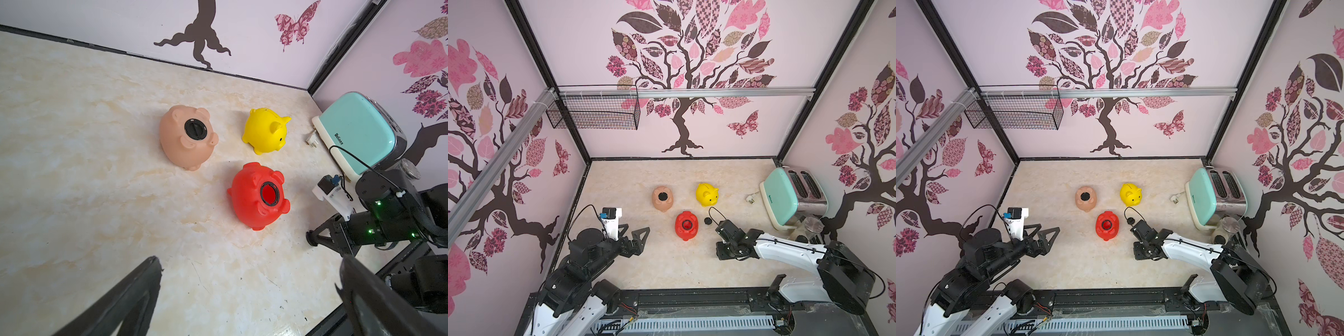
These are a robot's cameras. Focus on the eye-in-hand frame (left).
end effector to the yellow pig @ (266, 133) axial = 38.7 centimeters.
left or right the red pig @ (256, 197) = Right.
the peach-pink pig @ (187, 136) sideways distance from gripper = Left 11.0 centimeters.
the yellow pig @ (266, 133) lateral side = Right.
